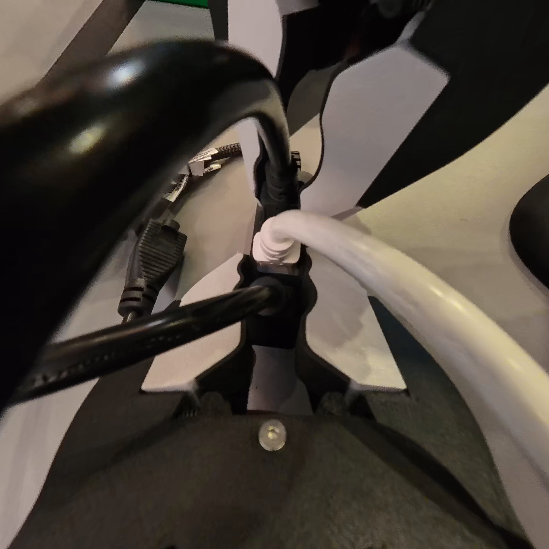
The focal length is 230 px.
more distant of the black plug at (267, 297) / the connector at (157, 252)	the connector
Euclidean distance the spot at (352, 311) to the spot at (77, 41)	0.378 m
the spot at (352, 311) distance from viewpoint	0.086 m
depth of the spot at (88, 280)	0.031 m
